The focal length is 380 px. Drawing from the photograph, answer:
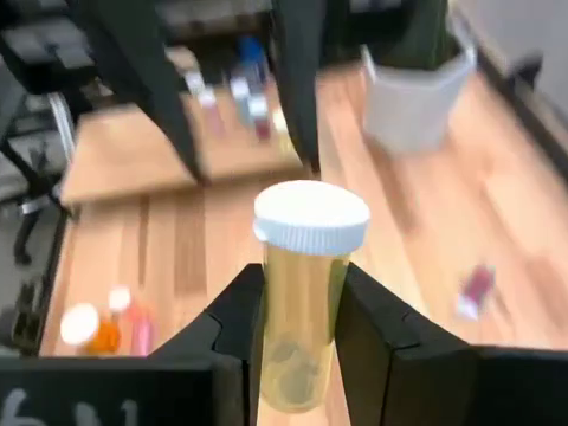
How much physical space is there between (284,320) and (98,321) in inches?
16.00

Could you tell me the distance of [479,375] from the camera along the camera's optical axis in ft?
0.14

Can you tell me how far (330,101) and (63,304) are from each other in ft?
1.78

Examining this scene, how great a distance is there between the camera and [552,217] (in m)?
0.51

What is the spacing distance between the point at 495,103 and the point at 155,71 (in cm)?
64.5

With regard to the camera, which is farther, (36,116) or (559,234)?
(36,116)

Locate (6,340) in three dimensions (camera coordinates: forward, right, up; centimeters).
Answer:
(43.3, -33.9, -15.6)

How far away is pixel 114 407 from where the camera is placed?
1.35 inches

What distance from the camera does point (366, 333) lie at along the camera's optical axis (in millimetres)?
74

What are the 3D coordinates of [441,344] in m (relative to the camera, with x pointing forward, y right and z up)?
(0.062, 0.025, -0.021)

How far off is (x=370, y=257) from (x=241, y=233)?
0.18m

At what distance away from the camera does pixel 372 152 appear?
603mm

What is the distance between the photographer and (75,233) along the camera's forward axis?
58.2 centimetres

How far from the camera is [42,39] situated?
0.14 metres

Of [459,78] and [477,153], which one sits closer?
[459,78]

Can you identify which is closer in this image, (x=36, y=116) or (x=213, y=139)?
(x=213, y=139)

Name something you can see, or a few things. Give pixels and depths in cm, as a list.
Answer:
- pale yellowish bottle (303, 301): 9.0 cm

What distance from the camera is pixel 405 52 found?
49.9cm
